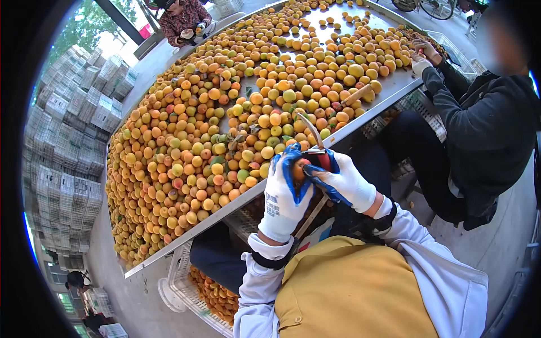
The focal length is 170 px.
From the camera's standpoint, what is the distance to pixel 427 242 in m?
0.25

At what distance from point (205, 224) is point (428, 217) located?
1067 millimetres

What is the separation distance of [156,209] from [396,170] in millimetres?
1081

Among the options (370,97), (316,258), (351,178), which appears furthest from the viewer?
(370,97)

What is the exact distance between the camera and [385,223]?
0.944 feet

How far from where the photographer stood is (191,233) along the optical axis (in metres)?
0.47

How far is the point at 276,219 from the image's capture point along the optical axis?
0.924 feet

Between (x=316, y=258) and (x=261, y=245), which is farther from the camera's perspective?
(x=316, y=258)

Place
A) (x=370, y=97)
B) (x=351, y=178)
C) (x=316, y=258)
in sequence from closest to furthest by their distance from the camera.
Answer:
(x=351, y=178) < (x=316, y=258) < (x=370, y=97)

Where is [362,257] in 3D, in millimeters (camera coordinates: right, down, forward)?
(142, 160, 266)

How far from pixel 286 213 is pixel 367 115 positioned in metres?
0.37

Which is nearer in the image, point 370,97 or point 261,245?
point 261,245

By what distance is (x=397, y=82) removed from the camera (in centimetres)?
50.8

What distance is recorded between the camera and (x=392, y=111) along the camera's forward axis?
2.786ft

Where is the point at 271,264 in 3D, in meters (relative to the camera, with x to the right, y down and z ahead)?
(-0.024, 0.178, 0.295)

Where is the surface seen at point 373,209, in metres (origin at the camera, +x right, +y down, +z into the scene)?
(0.168, 0.073, 0.290)

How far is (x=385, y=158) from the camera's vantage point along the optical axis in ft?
1.53

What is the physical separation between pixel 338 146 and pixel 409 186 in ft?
1.54

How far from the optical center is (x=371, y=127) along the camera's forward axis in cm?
74.4

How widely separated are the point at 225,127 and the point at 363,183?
52.3cm

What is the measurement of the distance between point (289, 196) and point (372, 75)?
54.8 centimetres

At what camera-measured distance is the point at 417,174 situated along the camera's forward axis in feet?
1.59

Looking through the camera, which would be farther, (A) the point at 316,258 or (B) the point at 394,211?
(A) the point at 316,258
